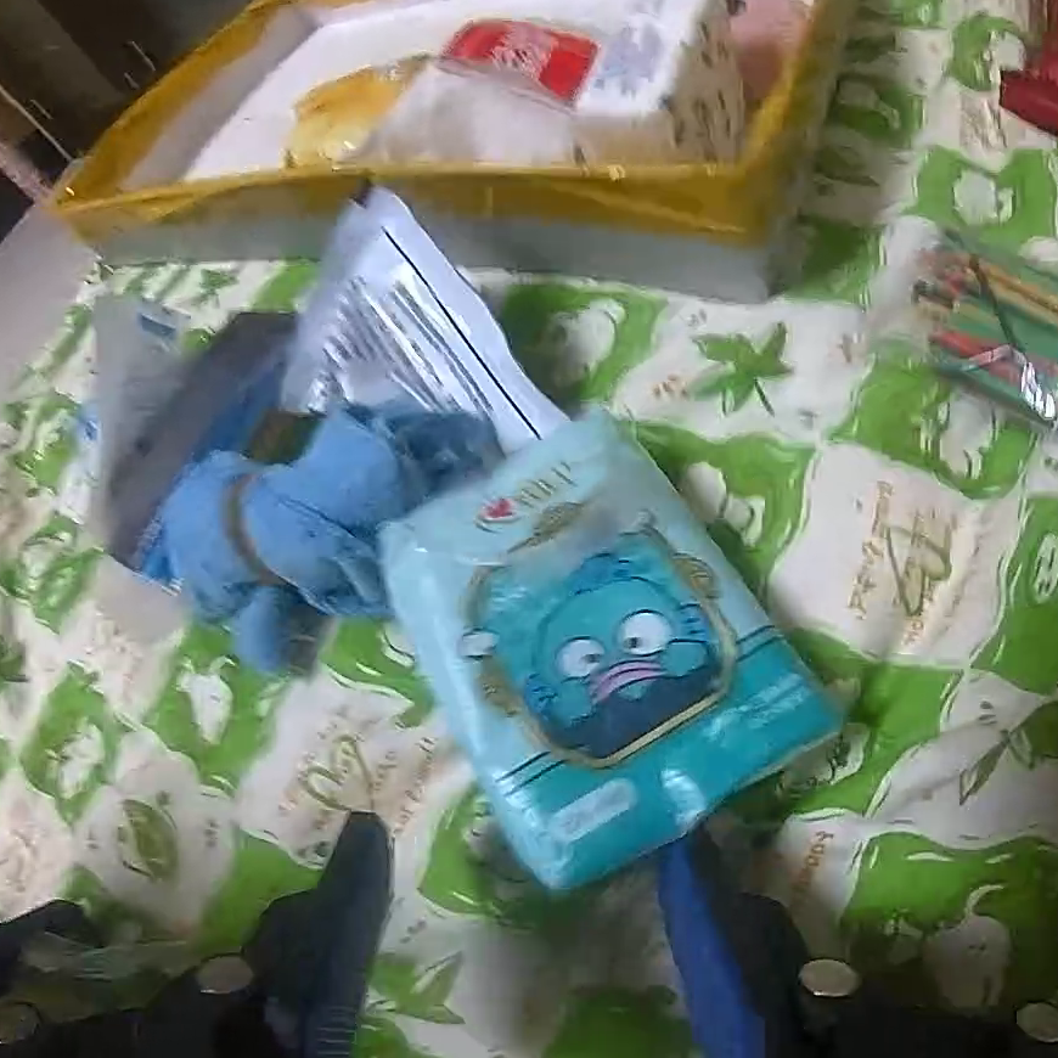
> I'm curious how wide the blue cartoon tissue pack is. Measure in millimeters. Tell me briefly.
Maybe 54 mm.
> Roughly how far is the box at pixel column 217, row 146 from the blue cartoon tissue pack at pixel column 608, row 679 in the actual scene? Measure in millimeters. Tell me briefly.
The distance is about 337 mm.
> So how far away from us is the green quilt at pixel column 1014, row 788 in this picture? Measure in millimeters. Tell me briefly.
Around 94 mm.
